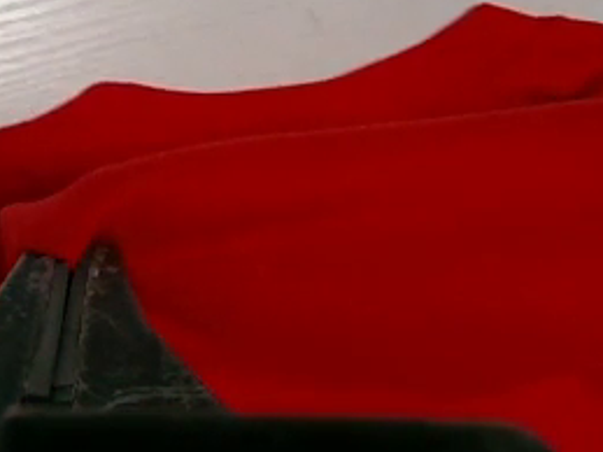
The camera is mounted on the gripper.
Find the distance between point column 101, row 364 and the camera. Roughly is fine. Reply in plain English.
Point column 101, row 364 sits about 9cm away.
What's the z-distance of point column 259, row 294 from the camera? Roughly is fine. Reply in plain English.
I'd say 19cm.
Determine whether point column 566, row 415 is positioned farther from the camera than point column 208, row 96. Yes or no?
Yes.
Depth to point column 548, row 404, please. Roughly is fine. Reply in plain English.
28cm.
Estimate the camera's range to point column 385, row 185. Roughly is fine. Reply in plain English.
Approximately 19cm.
How far is point column 54, row 119 from me, looking through this camera? Roughly is fine. Reply in plain English.
Maybe 22cm.
What is the distance between point column 208, row 96 and point column 566, row 415, measured point to point? Roughly is fine. Reply in plain English.
Best guess: 14cm.
